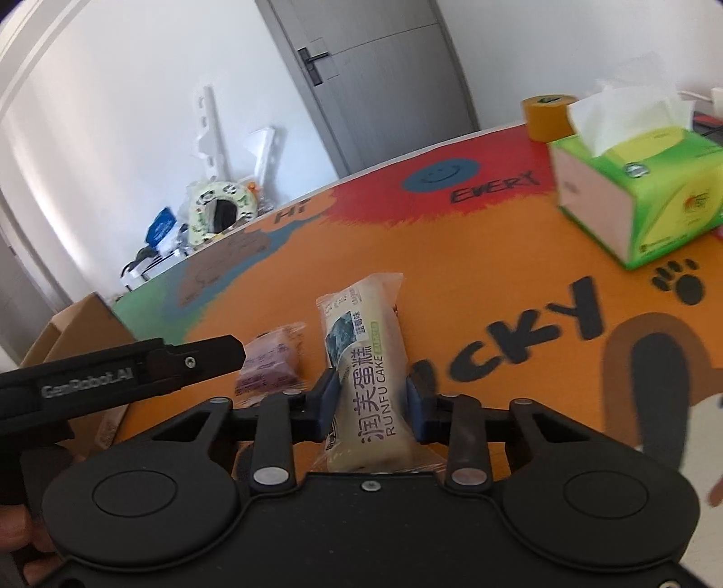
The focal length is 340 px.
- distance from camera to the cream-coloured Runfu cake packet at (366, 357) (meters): 0.135
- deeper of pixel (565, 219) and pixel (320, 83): pixel (320, 83)
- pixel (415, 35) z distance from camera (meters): 1.351
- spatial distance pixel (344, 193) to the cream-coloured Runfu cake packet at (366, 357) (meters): 0.342
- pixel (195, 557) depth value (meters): 0.034
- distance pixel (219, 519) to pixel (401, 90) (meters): 1.890
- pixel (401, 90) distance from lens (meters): 1.542
